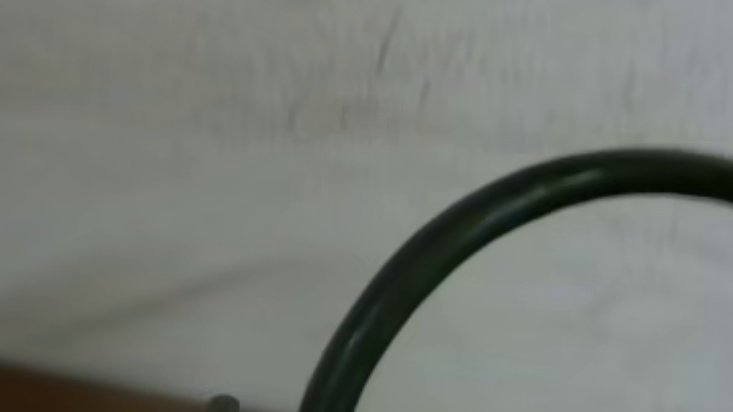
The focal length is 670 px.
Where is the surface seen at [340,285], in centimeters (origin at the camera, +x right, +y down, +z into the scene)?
(-0.9, 2.8, 23.2)

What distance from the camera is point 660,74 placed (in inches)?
7.24

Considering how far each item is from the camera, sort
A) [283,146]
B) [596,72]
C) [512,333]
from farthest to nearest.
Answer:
1. [512,333]
2. [283,146]
3. [596,72]

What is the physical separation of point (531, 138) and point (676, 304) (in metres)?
0.07

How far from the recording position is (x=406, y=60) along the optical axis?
0.628ft

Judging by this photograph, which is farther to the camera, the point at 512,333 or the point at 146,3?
the point at 512,333

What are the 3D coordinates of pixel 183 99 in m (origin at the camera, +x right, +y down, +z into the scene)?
(-0.059, -0.034, 0.207)

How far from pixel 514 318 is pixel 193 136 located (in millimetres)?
122

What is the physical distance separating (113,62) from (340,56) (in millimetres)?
74

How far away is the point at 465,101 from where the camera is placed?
19.5 centimetres

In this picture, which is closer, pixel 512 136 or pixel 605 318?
pixel 512 136

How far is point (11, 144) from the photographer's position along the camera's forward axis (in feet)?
0.74

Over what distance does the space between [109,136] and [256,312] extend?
0.08 m

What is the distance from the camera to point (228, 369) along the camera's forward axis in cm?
26.0

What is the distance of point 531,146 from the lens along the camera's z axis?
0.20 m

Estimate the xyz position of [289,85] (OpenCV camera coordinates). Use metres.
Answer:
(-0.024, -0.037, 0.200)

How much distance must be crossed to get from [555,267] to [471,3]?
8.7cm

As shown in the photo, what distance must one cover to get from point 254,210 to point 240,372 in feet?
0.24

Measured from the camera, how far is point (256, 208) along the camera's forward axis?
0.22m

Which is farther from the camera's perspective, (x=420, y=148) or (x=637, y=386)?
(x=637, y=386)

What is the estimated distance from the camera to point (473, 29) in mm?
185

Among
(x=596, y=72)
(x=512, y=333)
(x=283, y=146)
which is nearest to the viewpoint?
(x=596, y=72)

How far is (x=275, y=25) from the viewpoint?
19.2cm
